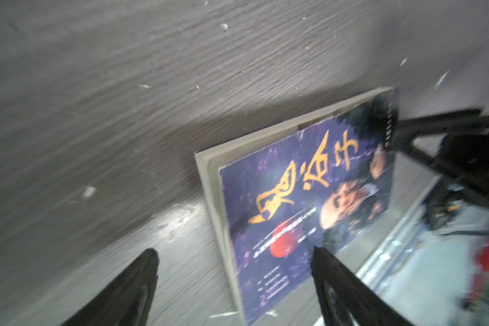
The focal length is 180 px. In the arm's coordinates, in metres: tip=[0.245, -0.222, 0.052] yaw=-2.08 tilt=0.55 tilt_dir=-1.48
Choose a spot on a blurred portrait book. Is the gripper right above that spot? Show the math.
Blurred portrait book: at (305, 197)
Going straight down, the gripper lands at: (204, 221)
Gap right in the image ~ 0.074 m
Gap up in the image ~ 0.011 m
Image right, in the arm's axes = (cos(yaw), sin(yaw)) = (cos(-2.08), sin(-2.08)) = (-0.487, -0.873)
Image up, in the arm's axes = (-sin(yaw), cos(yaw)) = (0.873, -0.487)
Move = gap right * image right + gap up * image up = 0.074 * (-0.487, -0.873) + 0.011 * (0.873, -0.487) = (-0.026, -0.070) m
Goal = tip + move = (0.245, -0.222) + (-0.026, -0.070) = (0.219, -0.292) m
Distance to move = sqrt((-0.026)**2 + (-0.070)**2) = 0.075 m
Lined up (within 0.02 m)? 0.075 >= 0.02, so no
